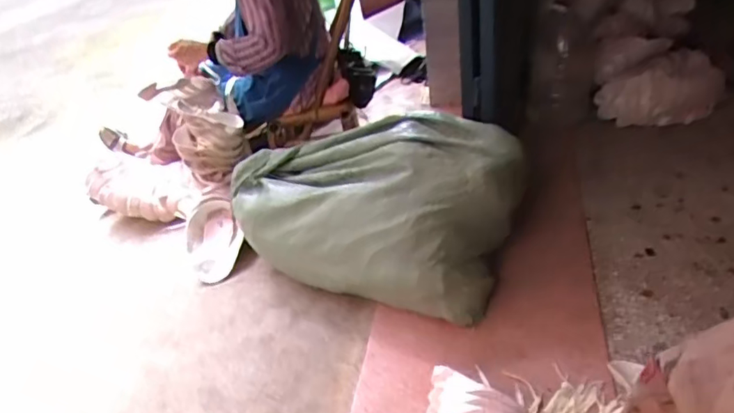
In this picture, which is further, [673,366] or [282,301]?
[282,301]

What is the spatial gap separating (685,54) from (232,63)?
5.322 feet

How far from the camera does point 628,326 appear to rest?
1154mm

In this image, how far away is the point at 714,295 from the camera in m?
1.188

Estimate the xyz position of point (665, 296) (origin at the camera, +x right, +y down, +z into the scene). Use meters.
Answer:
(0.675, 0.203, 1.205)

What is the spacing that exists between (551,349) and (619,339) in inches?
5.71

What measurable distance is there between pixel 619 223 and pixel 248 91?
3.796ft

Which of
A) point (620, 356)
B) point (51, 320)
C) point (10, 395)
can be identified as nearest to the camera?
point (620, 356)

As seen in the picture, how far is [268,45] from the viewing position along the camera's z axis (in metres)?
1.527

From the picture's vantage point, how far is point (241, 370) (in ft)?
4.082

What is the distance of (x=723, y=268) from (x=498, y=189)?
1.873 ft

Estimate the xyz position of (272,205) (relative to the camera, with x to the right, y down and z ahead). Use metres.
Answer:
(-0.230, -0.002, 1.337)

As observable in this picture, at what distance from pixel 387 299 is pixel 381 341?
0.308 feet

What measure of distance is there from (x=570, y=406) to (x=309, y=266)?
0.635 metres

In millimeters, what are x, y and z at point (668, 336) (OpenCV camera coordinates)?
(641, 277, 1131)

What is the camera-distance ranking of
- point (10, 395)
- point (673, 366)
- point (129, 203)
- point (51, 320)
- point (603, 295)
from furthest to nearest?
point (129, 203)
point (51, 320)
point (10, 395)
point (603, 295)
point (673, 366)

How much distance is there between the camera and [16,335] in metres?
1.599

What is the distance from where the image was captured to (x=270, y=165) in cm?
143.0

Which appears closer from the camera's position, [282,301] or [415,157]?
[415,157]

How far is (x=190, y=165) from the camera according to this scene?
5.429 feet

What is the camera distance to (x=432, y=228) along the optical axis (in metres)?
1.144

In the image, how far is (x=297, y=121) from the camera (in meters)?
1.828

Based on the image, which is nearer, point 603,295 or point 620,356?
point 620,356
